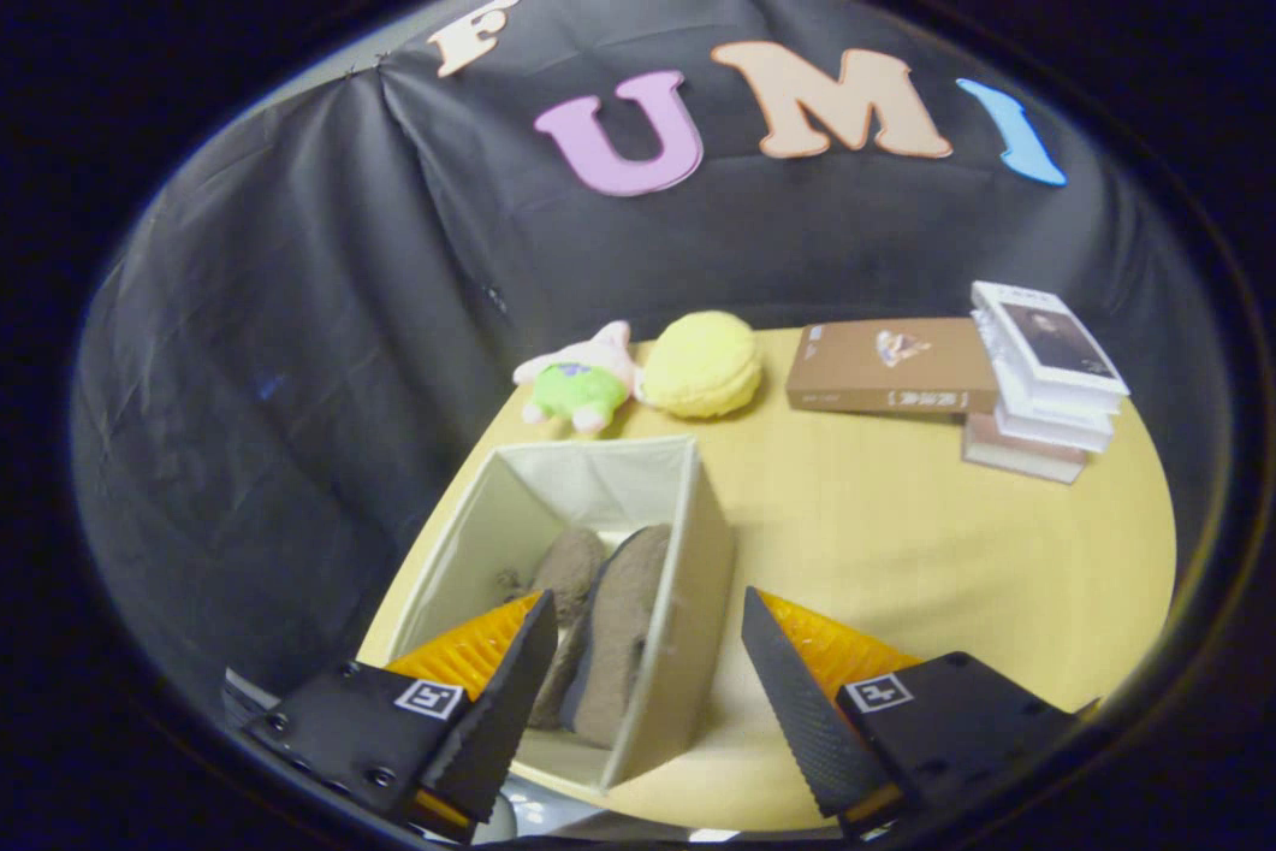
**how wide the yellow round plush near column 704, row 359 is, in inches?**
About 5.8in

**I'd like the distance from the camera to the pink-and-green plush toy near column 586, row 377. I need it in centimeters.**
About 53.1cm

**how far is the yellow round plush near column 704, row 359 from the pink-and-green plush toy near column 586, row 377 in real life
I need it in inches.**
About 6.5in

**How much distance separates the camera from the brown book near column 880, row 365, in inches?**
About 16.9in

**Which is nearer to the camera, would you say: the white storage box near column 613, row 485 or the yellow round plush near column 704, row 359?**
The white storage box

